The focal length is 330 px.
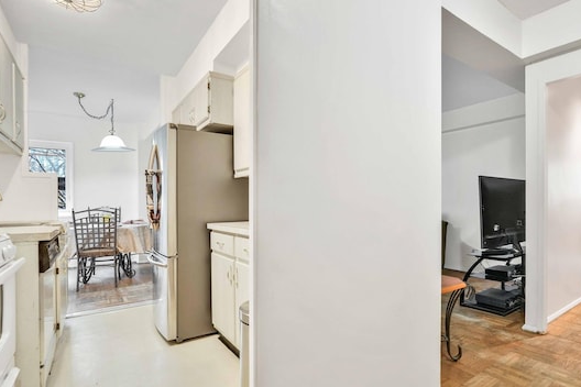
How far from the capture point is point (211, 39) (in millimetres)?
2793

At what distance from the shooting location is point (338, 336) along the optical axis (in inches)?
49.3

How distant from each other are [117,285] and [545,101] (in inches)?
196

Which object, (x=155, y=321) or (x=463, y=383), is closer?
(x=463, y=383)

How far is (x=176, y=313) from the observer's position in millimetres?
2563

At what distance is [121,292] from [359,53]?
3860 millimetres

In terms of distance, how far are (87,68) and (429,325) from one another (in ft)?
13.3

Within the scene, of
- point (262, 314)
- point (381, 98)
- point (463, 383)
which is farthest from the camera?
point (463, 383)

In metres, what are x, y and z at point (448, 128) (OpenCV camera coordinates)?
(2.47, -1.02, 4.97)

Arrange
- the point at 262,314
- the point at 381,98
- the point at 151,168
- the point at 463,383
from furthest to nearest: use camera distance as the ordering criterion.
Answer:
the point at 151,168 → the point at 463,383 → the point at 381,98 → the point at 262,314

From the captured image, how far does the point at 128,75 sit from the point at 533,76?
4.03 m

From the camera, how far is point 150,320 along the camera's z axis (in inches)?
121

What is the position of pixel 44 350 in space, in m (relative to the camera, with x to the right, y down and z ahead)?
(-1.35, 0.87, 1.89)

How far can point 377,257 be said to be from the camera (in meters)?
1.37

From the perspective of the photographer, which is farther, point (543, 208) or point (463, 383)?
point (543, 208)

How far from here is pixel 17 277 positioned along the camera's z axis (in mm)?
1791

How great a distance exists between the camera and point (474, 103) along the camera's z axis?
4.55 m

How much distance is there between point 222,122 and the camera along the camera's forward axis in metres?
2.92

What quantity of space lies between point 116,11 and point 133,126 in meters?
3.95

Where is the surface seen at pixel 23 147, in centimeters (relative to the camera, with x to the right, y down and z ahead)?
(-226, -39, 297)

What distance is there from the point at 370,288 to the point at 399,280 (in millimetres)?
192

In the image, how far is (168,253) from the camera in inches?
100

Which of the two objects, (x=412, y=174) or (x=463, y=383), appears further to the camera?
(x=463, y=383)
